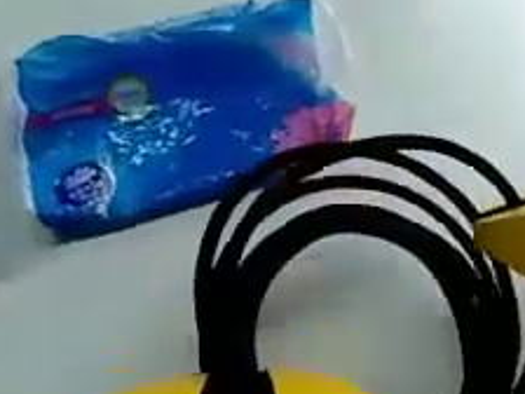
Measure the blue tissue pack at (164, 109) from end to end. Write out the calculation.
True size ≈ 12.9 cm
Edges: (23, 152), (320, 63)
Apparent size = √((320 - 23)² + (152 - 63)²) = 310 px
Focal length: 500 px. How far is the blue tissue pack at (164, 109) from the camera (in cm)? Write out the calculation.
Distance from the camera = focal length · true size / apparent size = 500 · 12.9 / 310 = 20.8 cm
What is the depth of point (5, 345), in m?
0.144
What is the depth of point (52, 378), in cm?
13.9
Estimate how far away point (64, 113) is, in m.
0.183
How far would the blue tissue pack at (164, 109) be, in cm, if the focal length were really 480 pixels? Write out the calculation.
Distance from the camera = focal length · true size / apparent size = 480 · 12.9 / 310 = 20.0 cm
